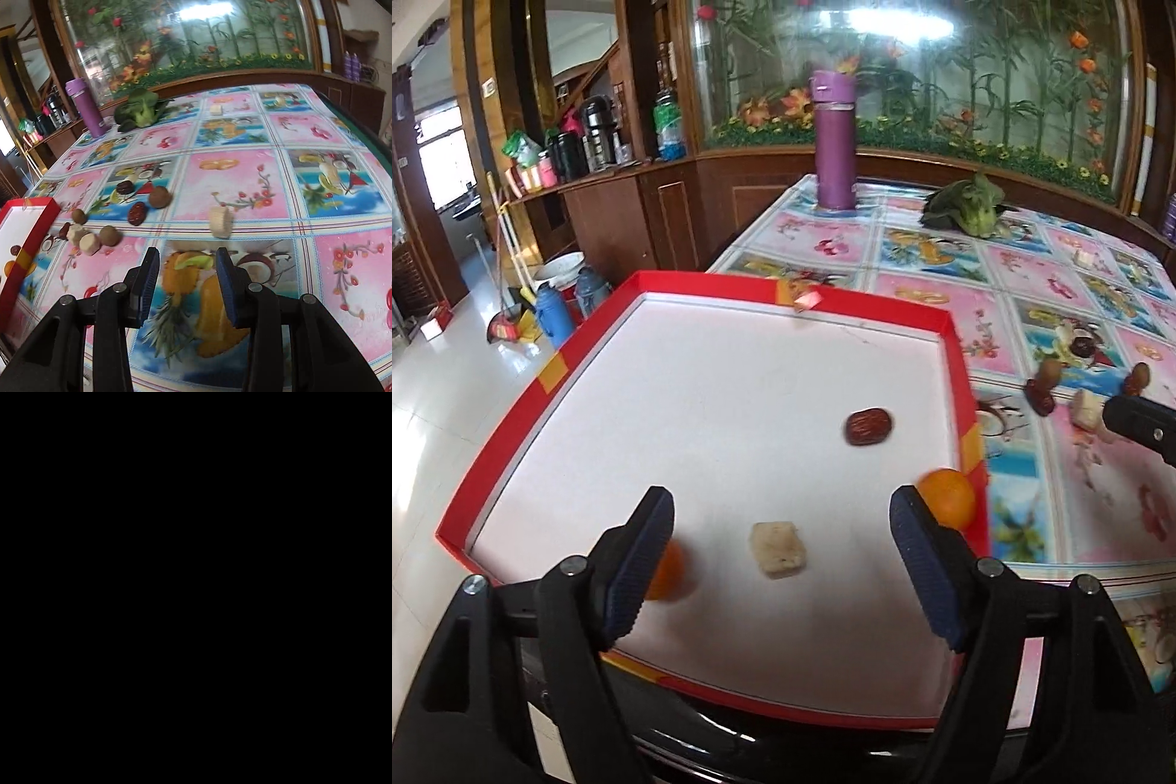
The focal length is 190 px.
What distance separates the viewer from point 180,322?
4.68 inches

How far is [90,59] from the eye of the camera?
1017 millimetres

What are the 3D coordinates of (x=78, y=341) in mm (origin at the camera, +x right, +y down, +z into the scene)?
(-44, 55, 43)

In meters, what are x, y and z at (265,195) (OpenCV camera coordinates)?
(0.077, -0.001, 0.196)

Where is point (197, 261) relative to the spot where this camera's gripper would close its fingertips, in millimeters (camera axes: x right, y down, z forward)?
(6, 16, 31)

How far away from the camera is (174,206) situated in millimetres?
215

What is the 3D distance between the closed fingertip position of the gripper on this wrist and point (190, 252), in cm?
4.0

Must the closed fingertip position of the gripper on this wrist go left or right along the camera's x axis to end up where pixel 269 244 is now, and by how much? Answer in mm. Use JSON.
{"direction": "right", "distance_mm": 71}

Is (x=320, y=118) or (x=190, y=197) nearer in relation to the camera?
(x=190, y=197)

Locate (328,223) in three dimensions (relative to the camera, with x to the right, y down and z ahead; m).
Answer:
(0.133, 0.026, 0.149)

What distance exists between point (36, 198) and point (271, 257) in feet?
1.35

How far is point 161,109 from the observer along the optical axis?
0.46 m

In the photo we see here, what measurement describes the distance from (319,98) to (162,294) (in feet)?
1.84

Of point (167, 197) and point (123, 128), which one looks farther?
point (123, 128)

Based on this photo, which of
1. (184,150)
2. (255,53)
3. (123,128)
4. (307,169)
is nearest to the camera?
(307,169)

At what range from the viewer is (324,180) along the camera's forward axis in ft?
0.62

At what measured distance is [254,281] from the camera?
0.434 ft

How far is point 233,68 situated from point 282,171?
1.20m

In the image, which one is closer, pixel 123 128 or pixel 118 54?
pixel 123 128

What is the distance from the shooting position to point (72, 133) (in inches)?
49.09

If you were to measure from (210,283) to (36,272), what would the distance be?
0.25 meters

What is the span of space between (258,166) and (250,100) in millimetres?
295

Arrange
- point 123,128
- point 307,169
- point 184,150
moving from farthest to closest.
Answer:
point 123,128 > point 184,150 > point 307,169

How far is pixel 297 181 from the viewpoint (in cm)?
19.9

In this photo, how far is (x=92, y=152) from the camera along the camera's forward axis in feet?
1.42

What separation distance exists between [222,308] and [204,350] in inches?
1.46

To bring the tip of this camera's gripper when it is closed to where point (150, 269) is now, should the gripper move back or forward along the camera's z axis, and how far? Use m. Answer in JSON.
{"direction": "back", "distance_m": 0.035}
